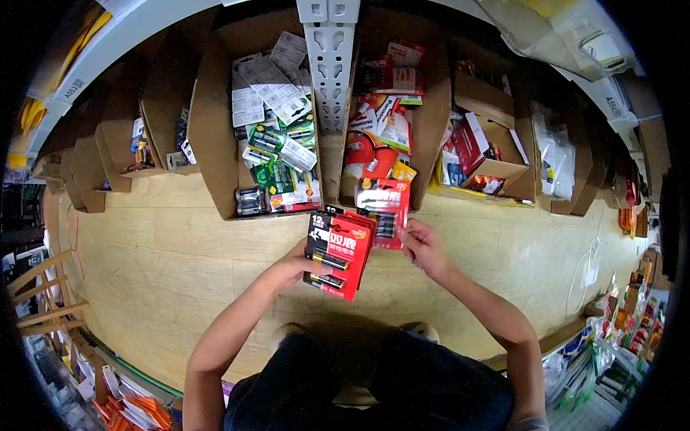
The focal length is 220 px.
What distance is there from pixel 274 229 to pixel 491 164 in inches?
20.55

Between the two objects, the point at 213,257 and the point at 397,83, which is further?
the point at 213,257

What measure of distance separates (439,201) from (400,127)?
19.9 cm

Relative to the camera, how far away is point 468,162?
41.8 centimetres

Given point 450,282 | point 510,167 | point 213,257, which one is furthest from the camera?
point 213,257

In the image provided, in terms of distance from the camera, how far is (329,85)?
0.267 metres

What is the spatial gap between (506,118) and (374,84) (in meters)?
0.353

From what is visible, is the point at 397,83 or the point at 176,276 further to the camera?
the point at 176,276

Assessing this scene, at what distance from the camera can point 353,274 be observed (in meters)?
0.294

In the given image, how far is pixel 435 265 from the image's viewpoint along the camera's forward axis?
0.322 m

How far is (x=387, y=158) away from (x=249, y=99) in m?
0.328

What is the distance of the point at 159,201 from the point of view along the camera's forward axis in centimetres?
49.3

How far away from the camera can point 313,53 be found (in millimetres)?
195

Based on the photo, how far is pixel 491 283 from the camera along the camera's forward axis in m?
0.512

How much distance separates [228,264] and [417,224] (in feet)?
1.459

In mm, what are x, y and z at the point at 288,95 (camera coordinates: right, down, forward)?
(-108, -271, 400)

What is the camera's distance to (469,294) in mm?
293

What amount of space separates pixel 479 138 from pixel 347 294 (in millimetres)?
392

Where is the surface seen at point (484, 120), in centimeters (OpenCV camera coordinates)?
(34.5, -24.5, 40.1)

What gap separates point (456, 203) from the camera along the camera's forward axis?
499mm

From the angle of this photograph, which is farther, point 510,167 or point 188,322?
point 188,322

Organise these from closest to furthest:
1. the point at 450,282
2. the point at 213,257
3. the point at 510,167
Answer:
the point at 450,282
the point at 510,167
the point at 213,257

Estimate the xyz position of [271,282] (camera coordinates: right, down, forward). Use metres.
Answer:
(-0.103, 0.088, 0.315)
